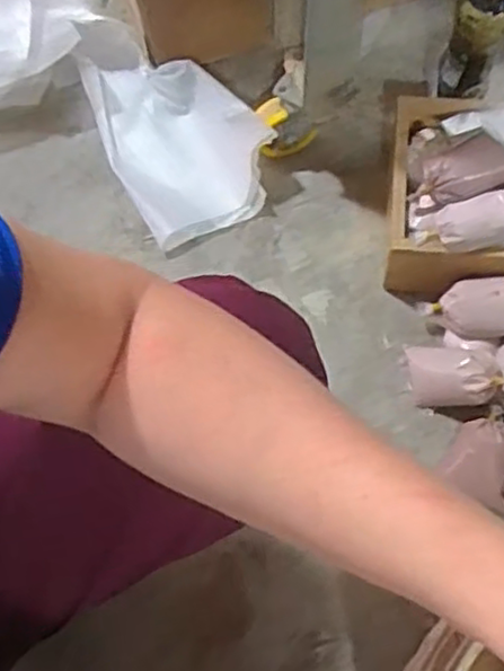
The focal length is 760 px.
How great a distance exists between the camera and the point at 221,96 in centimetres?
84.7

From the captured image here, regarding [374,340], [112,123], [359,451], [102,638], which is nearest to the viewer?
[359,451]

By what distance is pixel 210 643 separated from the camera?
68.0 cm

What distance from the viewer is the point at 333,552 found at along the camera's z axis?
0.288 m

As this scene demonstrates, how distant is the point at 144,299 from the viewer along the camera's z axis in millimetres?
336

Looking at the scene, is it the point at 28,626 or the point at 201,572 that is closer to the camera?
the point at 28,626

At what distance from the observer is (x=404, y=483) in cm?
28.1

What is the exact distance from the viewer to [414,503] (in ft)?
0.902

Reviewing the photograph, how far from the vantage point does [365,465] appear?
287 mm

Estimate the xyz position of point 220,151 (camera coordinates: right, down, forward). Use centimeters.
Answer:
(-3.4, -20.1, 82.2)

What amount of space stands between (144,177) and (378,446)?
614 mm

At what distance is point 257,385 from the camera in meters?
0.315

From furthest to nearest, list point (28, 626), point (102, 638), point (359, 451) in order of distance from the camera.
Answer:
point (102, 638), point (28, 626), point (359, 451)

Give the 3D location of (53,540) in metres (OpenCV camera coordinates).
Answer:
(-0.103, 0.107, 0.411)

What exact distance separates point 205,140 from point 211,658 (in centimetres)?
51.9

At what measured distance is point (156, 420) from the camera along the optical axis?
0.315 metres

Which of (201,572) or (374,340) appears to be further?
(374,340)

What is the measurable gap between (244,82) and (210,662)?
620mm

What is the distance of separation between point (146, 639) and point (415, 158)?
516 mm

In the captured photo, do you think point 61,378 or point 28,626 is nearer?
point 61,378

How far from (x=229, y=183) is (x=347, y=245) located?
0.144 meters

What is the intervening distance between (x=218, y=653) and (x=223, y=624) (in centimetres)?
2.4

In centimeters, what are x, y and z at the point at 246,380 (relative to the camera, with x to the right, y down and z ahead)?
(-0.2, 1.8, 31.5)
